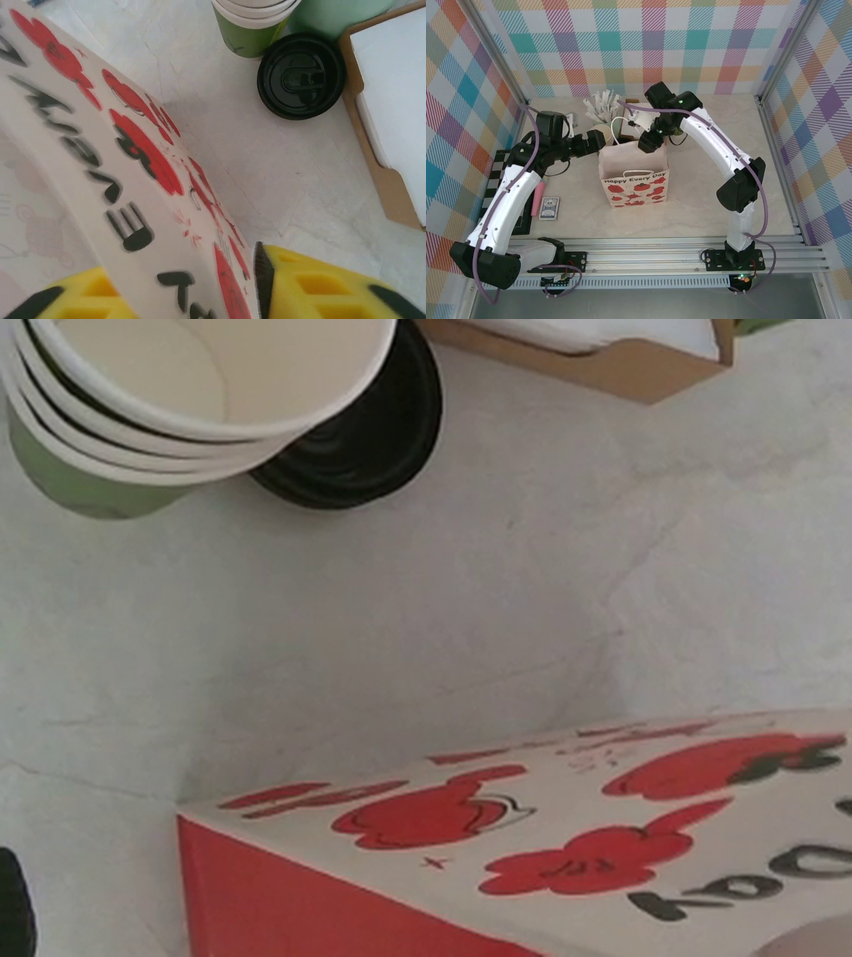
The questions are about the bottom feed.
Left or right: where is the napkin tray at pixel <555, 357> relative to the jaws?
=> right
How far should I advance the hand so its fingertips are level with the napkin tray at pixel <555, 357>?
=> 0.357 m
